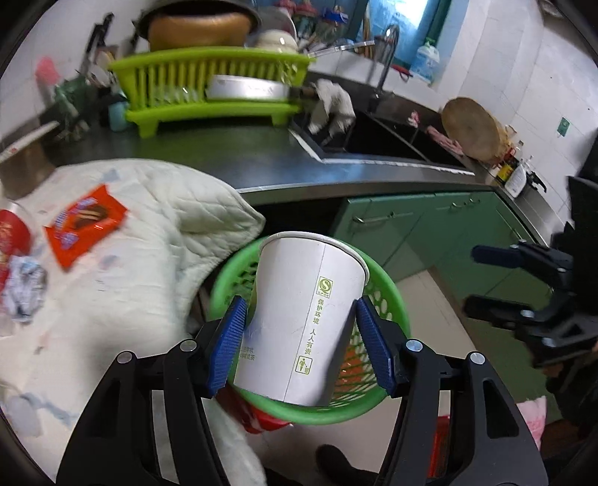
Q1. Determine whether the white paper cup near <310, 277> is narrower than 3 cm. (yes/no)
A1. No.

